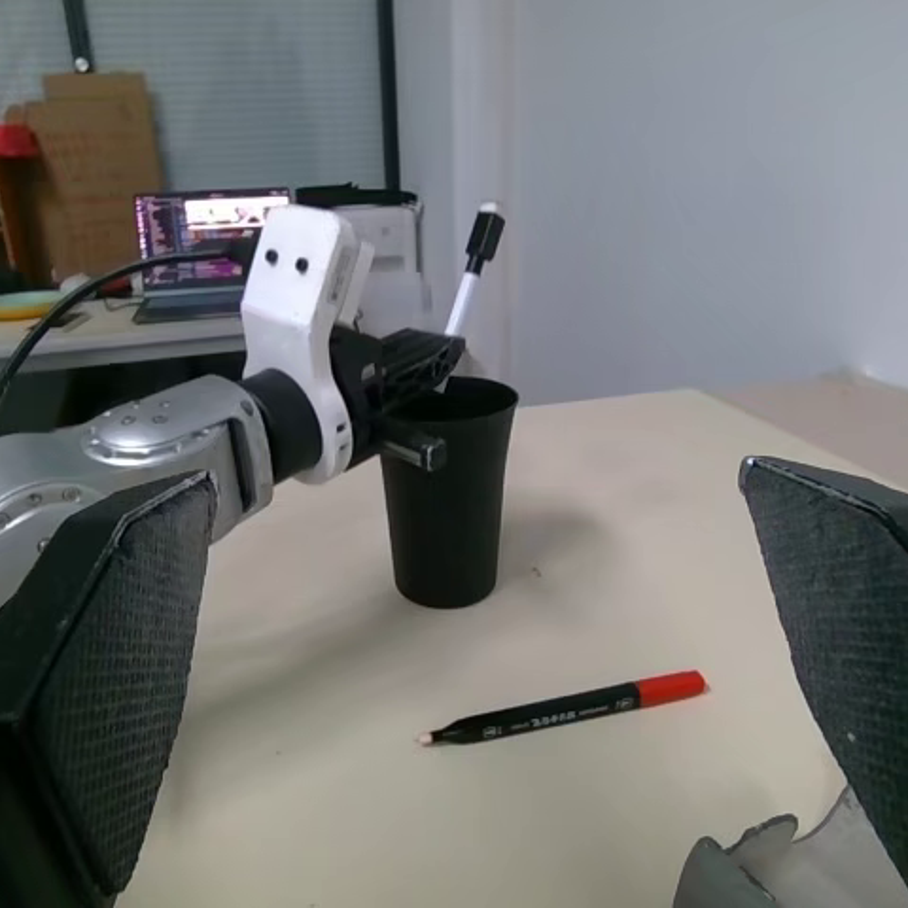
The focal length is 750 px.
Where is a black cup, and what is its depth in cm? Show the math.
Location: (443, 511)
Edge pixels: (385, 484), (502, 498)
Size in pixels = √((502 − 385)² + (498 − 484)²) = 118 px
Real size ≈ 6.2 cm
Distance = focal length × real size / size in pixels = 750 × 6.2 / 118 = 39.4 cm
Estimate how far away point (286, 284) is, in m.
0.300
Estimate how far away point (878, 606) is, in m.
0.073
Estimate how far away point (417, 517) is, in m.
0.391
